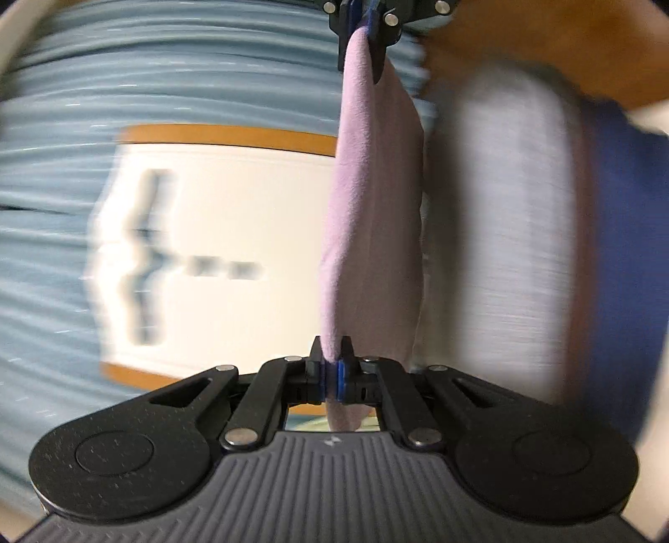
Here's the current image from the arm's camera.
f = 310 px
1. what is distance between the blurred blue ribbed backdrop at [167, 84] and the point at [223, 43]
286 millimetres
